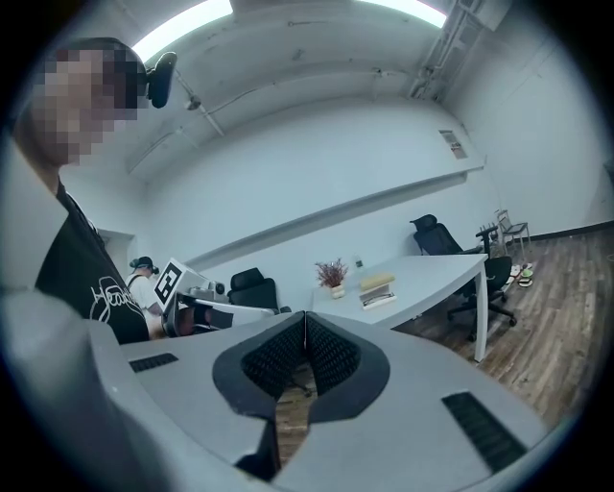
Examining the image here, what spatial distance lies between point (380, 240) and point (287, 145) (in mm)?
1540

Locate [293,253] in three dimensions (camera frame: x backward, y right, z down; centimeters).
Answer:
(-153.5, -14.1, 11.3)

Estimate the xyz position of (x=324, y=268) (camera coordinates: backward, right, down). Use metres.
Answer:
(-0.954, 0.123, 0.174)

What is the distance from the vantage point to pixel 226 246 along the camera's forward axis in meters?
1.478

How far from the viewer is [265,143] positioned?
60.69 inches

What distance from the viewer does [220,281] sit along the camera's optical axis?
1.541 m

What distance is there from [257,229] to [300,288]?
0.768 m

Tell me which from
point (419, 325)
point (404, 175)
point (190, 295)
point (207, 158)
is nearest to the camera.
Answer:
point (190, 295)

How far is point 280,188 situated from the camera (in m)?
1.469

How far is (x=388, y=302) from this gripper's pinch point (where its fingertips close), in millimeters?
657

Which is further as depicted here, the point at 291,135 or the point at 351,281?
the point at 291,135

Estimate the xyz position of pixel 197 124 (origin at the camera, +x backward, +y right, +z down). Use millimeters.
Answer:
(-1283, -1406, -1523)

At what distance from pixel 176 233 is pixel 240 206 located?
3.235 ft

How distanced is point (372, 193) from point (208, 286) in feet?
5.245

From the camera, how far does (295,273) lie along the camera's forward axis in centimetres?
151.4

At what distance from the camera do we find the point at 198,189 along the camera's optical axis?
1.521m

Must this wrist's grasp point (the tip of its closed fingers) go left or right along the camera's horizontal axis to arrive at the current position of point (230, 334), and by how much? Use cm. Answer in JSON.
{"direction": "left", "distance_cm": 3.3}

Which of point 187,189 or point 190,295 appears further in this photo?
point 187,189

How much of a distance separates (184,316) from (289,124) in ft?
7.058

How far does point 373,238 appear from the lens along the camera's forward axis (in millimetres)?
1509

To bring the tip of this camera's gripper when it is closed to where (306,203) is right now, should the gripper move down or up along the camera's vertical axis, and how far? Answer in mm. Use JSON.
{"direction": "up", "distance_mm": 452}

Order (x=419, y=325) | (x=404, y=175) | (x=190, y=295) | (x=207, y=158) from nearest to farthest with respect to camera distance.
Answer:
(x=190, y=295) < (x=419, y=325) < (x=404, y=175) < (x=207, y=158)

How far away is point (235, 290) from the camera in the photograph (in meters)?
1.384

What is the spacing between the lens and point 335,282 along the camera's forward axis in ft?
3.074

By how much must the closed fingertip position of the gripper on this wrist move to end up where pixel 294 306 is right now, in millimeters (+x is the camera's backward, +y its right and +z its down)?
(-1380, -126, 632)

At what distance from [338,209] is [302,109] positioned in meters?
1.531

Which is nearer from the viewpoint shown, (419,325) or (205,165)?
(419,325)
